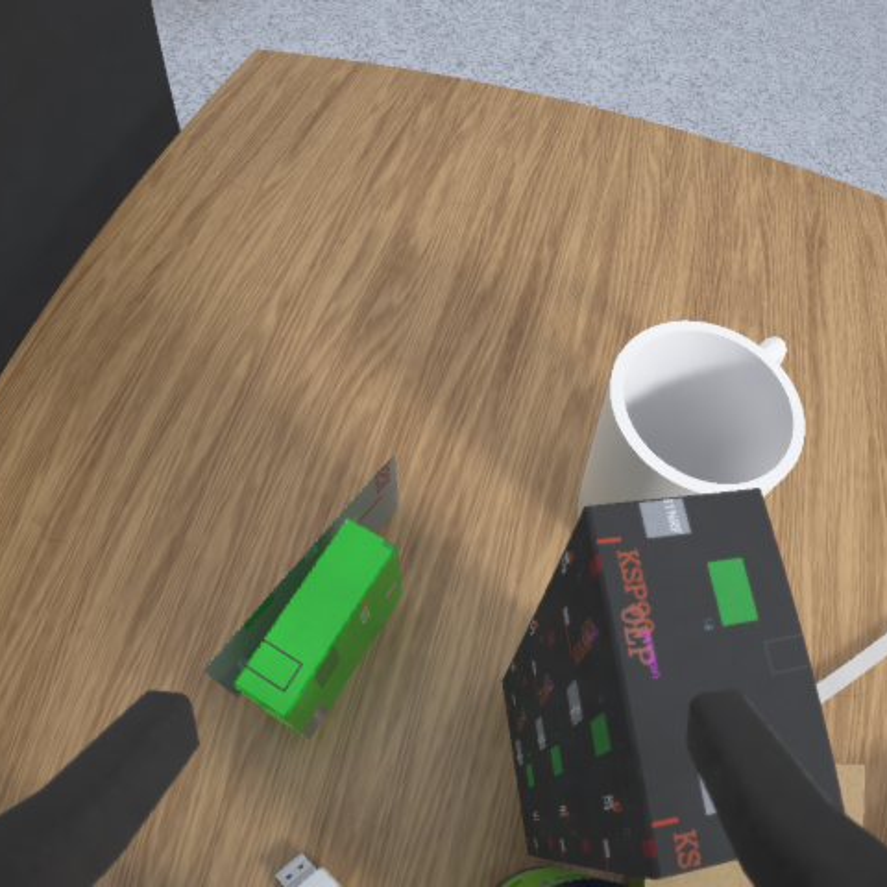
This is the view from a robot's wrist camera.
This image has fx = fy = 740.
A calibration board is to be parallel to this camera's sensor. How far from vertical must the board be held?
60 deg.

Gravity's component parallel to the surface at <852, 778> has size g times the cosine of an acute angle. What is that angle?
90 deg.

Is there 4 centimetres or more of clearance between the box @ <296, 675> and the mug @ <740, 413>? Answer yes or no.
Yes.

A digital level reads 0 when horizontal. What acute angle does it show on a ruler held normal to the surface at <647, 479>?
2 deg.

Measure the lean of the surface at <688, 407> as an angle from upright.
4 deg.

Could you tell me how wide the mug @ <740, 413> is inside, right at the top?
6 centimetres.

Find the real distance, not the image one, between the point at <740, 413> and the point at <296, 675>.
20 centimetres.

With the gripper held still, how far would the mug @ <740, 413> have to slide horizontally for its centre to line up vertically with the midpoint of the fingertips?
16 centimetres.

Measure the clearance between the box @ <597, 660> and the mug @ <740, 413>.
4 centimetres.

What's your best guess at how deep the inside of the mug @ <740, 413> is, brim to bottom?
9 centimetres.

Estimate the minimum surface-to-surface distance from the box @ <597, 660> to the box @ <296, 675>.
5 centimetres.

